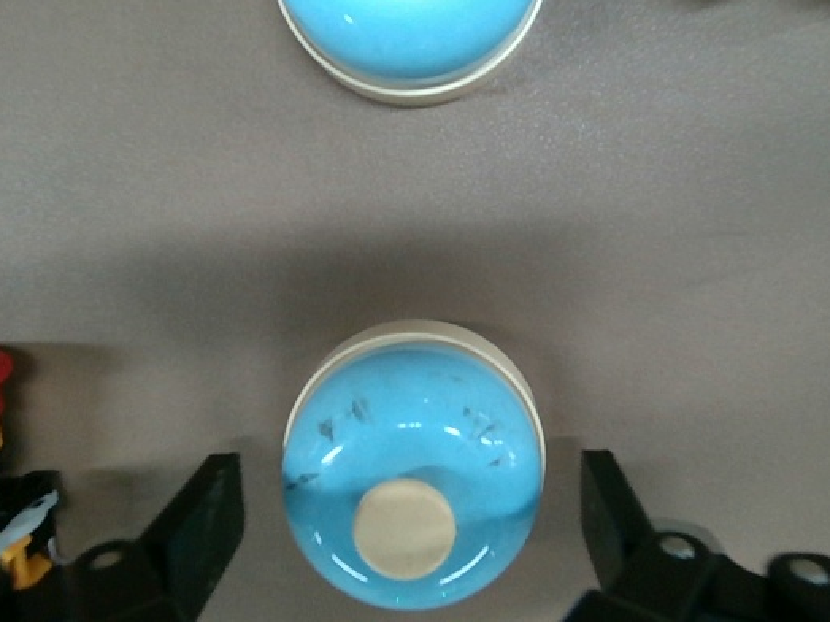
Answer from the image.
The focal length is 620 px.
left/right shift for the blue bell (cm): 0.3 right
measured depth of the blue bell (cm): 11.8
